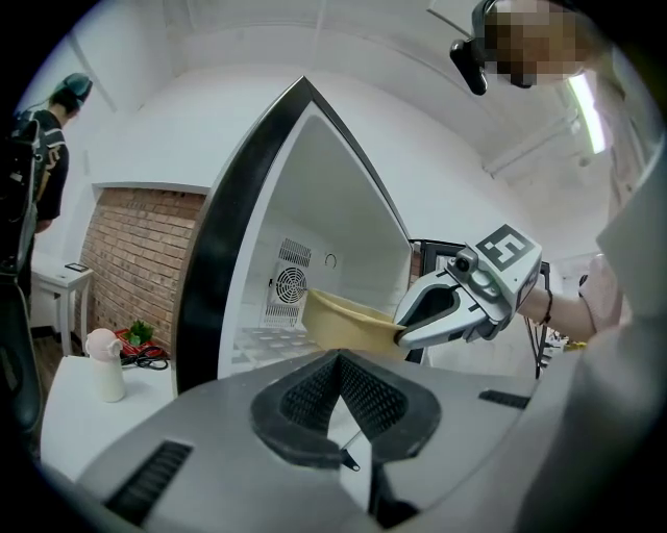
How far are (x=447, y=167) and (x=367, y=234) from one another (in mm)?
1350

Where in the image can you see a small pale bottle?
[104, 364]

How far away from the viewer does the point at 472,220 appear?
1002 mm

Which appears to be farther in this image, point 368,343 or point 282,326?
point 282,326

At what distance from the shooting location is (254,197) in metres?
0.079

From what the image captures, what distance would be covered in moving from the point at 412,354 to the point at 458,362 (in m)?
0.121

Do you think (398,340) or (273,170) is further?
(398,340)

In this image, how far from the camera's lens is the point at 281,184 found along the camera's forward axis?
0.209m

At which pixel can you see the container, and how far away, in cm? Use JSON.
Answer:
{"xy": [345, 325], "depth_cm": 14.4}

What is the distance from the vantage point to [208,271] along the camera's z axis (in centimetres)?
6.5

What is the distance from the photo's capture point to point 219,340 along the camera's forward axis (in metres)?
0.068

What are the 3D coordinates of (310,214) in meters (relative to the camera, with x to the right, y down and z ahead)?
(-0.047, -0.101, 0.292)

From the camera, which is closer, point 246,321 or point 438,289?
point 438,289

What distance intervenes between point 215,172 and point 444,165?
1.620 metres

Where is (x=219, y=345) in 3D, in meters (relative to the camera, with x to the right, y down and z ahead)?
(-0.062, 0.042, 0.068)

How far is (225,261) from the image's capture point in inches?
2.80

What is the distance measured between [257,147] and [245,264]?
0.238ft

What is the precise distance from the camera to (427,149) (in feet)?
3.267

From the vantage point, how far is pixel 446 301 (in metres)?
0.182
